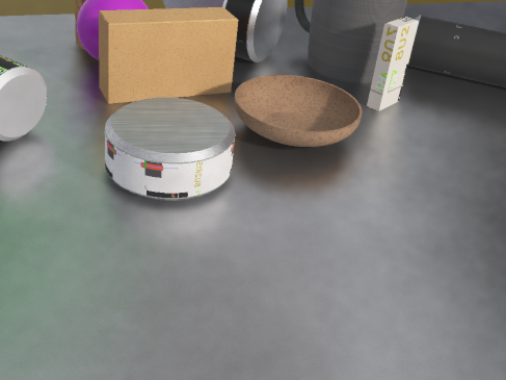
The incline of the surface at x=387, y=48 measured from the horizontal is 89 degrees.
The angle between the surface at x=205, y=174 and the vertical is 0 degrees.
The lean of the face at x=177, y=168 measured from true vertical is 1 degree.
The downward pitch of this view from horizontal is 34 degrees.
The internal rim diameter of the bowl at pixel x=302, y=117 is 96 millimetres.
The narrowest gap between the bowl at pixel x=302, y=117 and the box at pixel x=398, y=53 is 40 millimetres.
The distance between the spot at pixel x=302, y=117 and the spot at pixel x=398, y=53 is 100 millimetres.
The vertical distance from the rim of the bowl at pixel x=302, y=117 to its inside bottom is 23 millimetres.
